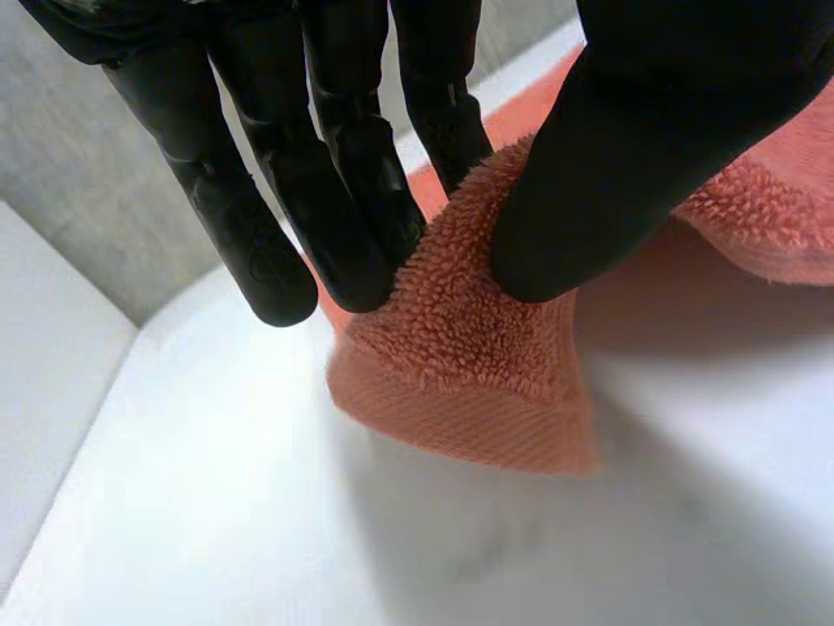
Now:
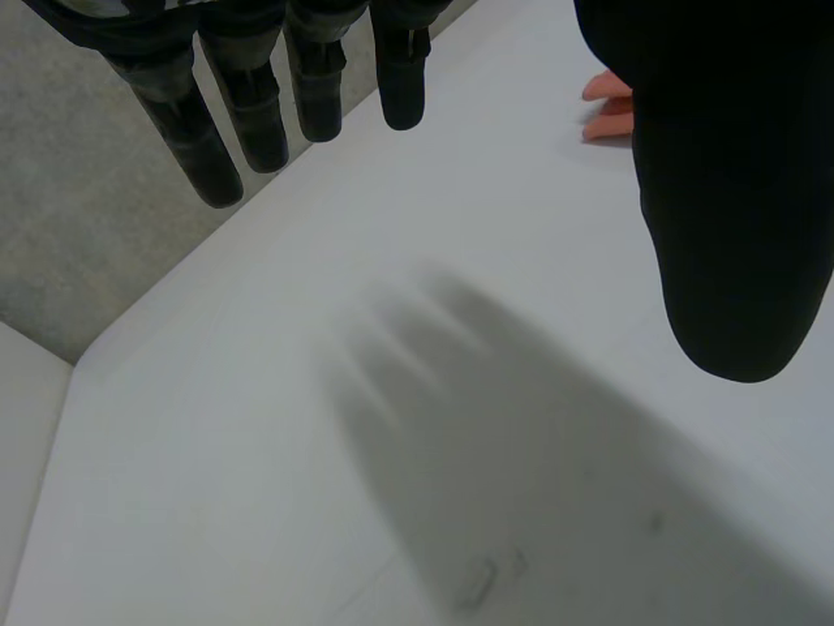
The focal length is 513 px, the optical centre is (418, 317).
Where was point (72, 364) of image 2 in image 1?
[138, 327]
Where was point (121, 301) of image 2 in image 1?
[191, 274]
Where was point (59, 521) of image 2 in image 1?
[96, 459]
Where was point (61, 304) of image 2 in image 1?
[138, 269]
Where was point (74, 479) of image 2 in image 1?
[117, 424]
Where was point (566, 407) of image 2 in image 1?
[603, 388]
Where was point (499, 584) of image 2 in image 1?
[500, 558]
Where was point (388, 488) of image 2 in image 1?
[403, 454]
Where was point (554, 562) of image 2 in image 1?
[564, 542]
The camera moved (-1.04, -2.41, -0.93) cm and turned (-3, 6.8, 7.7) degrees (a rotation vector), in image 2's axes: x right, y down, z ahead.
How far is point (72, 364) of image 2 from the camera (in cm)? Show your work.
Match in image 1: (138, 327)
Lens distortion: small
Corrected for the turn = (138, 327) rotated by (3, -6.8, -7.7) degrees = (56, 344)
Disparity in y = 344 - 364 = -20 px
Pixels from centre = 344 - 317 = 27 px
Depth = (focal length * move down - pixels from centre * move ahead) / disparity = (513 * (-2.41) - 27 * (-0.93)) / (-20) = (-1236.33 - (-25.11)) / (-20) = -1211.22 / (-20) = 60.6 cm
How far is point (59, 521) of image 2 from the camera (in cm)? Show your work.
Match in image 1: (96, 459)
Lens distortion: small
Corrected for the turn = (96, 459) rotated by (3, -6.8, -7.7) degrees = (33, 490)
Disparity in y = 490 - 521 = -31 px
Pixels from centre = 490 - 317 = 173 px
Depth = (focal length * move down - pixels from centre * move ahead) / disparity = (513 * (-2.41) - 173 * (-0.93)) / (-31) = (-1236.33 - (-160.89)) / (-31) = -1075.44 / (-31) = 34.7 cm
